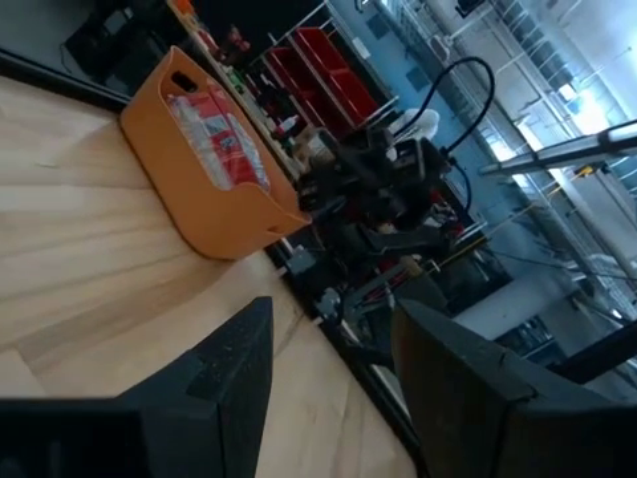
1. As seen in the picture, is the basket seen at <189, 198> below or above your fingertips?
above
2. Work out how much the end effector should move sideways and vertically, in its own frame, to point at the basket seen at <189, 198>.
left 143 mm and down 71 mm
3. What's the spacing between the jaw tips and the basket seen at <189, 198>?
about 440 mm
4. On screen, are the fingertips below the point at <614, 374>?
no
